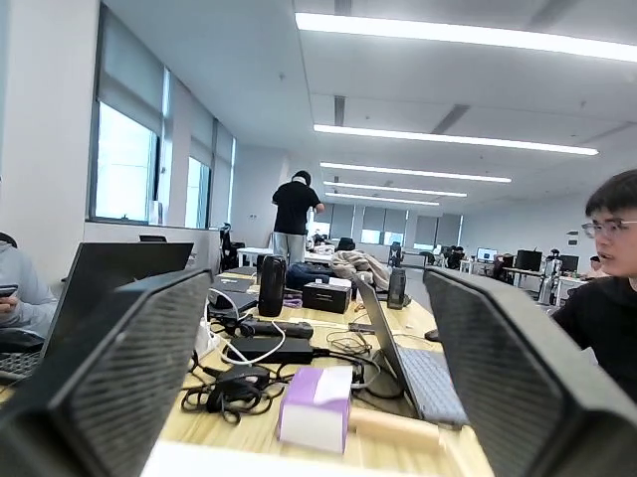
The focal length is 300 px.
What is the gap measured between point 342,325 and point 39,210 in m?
1.509

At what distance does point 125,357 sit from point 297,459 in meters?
0.435

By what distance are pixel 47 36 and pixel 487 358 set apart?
2.046 m

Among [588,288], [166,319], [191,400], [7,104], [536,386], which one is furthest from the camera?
[7,104]

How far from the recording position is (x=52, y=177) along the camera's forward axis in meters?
1.452

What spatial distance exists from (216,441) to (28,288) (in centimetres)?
107.1

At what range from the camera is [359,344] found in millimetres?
904

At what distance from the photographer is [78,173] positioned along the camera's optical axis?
1.597m

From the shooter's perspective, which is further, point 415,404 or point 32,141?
point 32,141

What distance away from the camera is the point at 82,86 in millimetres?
1557

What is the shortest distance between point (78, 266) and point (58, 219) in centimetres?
141.8

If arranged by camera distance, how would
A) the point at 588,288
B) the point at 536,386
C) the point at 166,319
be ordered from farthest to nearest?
the point at 588,288, the point at 166,319, the point at 536,386

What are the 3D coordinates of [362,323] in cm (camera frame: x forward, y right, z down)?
(115.1, 17.2, 25.5)

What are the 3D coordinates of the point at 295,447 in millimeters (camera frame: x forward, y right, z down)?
(426, -32, 269)

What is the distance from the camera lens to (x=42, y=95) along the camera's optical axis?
1345mm

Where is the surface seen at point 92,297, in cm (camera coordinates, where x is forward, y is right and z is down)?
(52.6, -39.2, 7.1)

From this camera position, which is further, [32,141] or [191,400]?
[32,141]

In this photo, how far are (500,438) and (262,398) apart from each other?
53.4cm

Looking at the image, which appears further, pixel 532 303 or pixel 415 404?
pixel 415 404

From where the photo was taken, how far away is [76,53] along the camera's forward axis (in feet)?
4.890

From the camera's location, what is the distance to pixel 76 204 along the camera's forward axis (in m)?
1.616

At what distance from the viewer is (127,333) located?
2.47 inches

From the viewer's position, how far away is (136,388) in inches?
2.58
